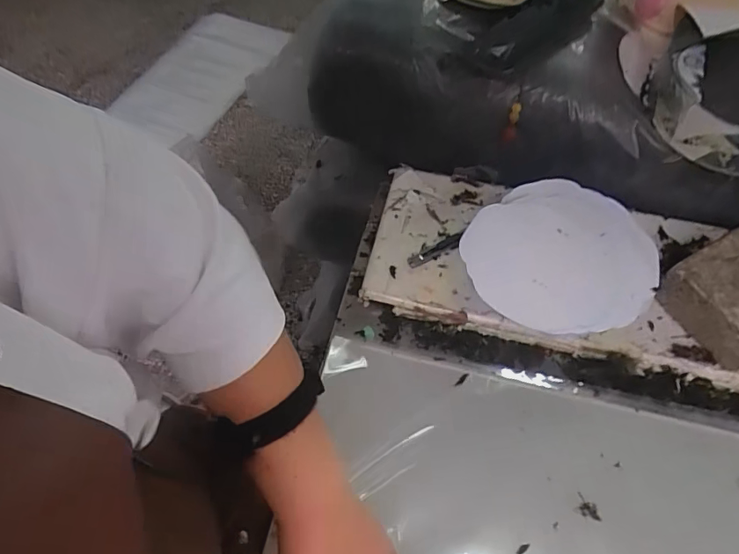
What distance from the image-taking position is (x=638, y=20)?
0.530 m

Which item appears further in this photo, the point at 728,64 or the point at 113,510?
the point at 728,64

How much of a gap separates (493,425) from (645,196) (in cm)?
29.4

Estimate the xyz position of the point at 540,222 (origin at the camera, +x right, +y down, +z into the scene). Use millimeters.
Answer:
(159, -50, 460)

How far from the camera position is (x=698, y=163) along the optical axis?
0.471 metres

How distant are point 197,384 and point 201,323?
0.168ft

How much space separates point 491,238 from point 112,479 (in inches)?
13.71

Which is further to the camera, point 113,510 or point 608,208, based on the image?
point 608,208

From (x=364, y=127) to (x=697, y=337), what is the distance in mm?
469

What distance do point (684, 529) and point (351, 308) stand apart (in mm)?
333

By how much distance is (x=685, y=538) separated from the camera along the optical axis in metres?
0.384

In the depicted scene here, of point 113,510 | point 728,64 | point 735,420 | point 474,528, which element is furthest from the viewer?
point 728,64

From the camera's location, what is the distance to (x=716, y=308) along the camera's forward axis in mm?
425

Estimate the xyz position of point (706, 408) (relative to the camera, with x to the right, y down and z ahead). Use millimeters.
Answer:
(301, 117, 441)

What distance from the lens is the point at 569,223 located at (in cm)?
46.4

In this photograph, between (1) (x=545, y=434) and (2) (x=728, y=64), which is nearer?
(1) (x=545, y=434)

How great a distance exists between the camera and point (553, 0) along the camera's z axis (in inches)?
23.16

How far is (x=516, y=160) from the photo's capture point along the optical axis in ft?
1.715

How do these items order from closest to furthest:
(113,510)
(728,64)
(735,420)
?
(113,510) → (735,420) → (728,64)

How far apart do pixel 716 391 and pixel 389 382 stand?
30.3 cm

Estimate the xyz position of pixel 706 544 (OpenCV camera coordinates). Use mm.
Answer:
(260, 207, 381)

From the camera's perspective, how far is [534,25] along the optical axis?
60.5 cm

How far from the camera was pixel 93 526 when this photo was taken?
0.191 m
